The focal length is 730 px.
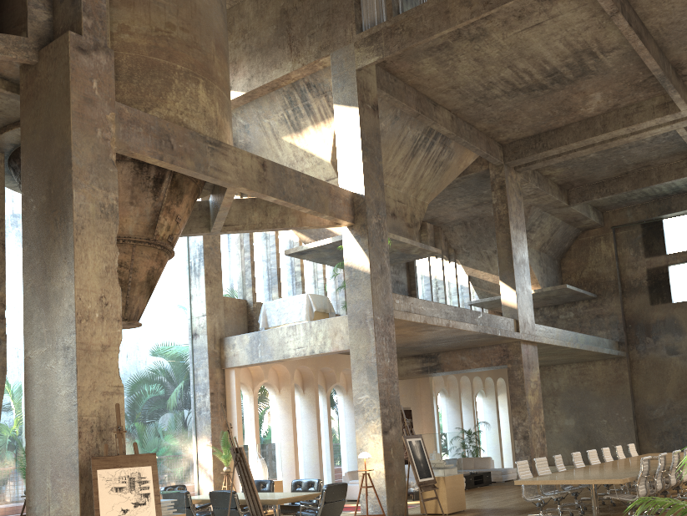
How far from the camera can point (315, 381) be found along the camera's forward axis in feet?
62.2

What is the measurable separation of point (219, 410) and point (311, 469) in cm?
353

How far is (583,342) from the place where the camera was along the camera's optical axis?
24.2 metres

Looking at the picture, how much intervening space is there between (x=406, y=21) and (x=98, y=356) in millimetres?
9359

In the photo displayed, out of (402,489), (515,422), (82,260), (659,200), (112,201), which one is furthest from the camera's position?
(659,200)

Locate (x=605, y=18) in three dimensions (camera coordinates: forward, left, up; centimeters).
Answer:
(1521, -510, 460)

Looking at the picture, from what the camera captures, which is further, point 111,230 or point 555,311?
point 555,311

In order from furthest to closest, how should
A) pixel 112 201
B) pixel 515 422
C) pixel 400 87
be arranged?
pixel 515 422, pixel 400 87, pixel 112 201

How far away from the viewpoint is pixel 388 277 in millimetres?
14656

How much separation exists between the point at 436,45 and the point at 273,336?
688 centimetres

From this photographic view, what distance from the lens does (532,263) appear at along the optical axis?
26.6 metres

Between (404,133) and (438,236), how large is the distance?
8633 millimetres

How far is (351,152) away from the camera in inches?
586

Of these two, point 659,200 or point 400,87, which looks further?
point 659,200

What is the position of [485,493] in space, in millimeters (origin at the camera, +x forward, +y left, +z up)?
(17387, -3459, -5710)

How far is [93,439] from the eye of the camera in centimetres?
787

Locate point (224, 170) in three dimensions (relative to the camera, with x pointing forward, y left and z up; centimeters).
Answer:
(1182, 189, 136)

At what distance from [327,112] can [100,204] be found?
8739 mm

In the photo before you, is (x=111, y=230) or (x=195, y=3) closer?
(x=111, y=230)

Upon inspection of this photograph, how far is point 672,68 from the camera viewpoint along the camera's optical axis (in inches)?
681

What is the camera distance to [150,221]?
1178 cm

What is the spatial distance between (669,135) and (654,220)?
6.54 metres

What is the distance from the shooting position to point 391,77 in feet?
54.7
